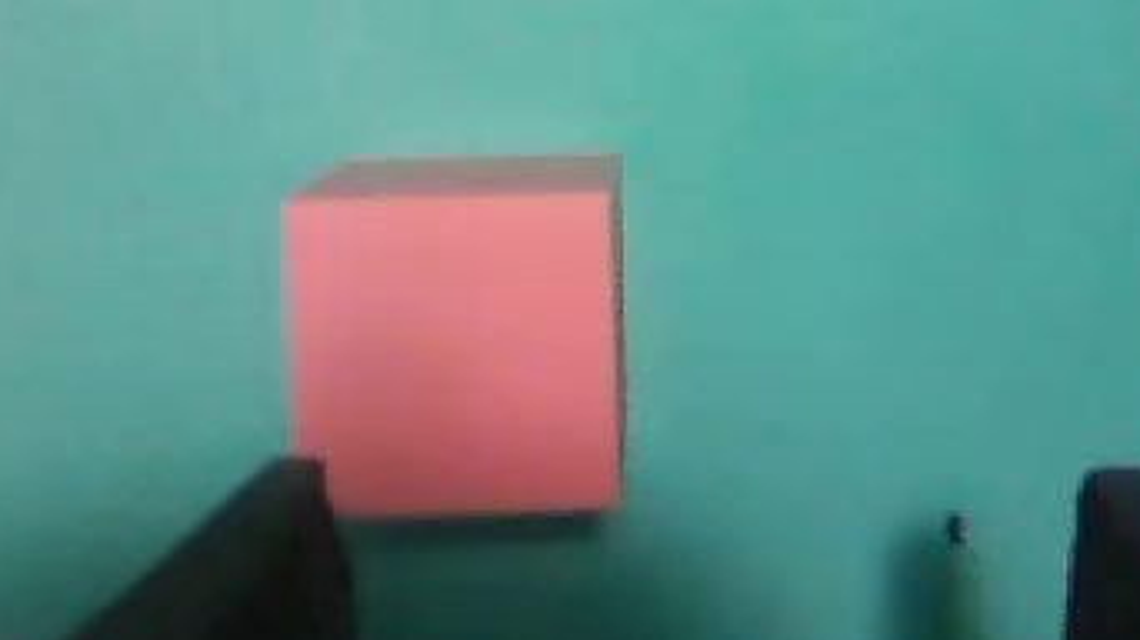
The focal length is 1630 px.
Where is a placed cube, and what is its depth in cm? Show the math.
Location: (458, 341)
Opposite edges: (290, 341), (620, 335)
Size in pixels = √((620 - 290)² + (341 - 335)²) = 330 px
Real size ≈ 3.0 cm
Distance from the camera = focal length × real size / size in pixels = 1630 × 3.0 / 330 = 14.8 cm
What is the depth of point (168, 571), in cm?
9.8
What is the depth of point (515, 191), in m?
0.15
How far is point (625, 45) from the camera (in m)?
0.18
